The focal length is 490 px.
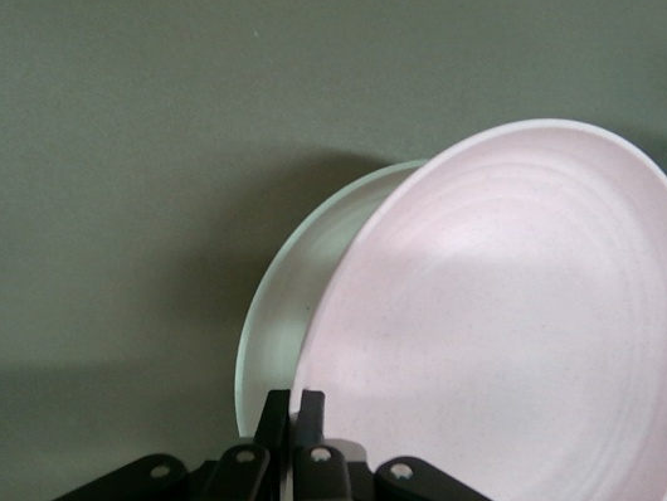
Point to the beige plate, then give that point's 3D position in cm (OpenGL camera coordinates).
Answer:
(297, 314), at (-1.7, -2.9, -22.6)

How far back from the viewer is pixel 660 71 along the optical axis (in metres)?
0.311

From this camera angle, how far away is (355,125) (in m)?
0.237

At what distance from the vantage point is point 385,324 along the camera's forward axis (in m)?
0.174

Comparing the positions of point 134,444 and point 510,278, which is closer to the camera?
point 510,278

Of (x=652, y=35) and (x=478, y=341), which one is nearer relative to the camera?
(x=478, y=341)

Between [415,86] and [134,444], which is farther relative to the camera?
[415,86]

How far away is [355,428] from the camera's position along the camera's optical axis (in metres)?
0.172

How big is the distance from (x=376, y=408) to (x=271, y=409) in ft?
0.155

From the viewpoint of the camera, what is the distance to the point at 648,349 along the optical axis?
0.202m

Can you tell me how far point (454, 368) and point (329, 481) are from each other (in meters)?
0.094

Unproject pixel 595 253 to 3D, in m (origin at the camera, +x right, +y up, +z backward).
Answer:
(0.102, -0.001, -0.191)

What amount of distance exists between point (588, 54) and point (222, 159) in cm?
22.4

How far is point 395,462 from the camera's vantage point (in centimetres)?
11.4

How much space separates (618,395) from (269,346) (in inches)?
5.90

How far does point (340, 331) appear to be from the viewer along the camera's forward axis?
16.4 cm

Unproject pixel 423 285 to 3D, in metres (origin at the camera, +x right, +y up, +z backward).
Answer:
(0.032, -0.013, -0.177)

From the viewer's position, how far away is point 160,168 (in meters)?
0.206
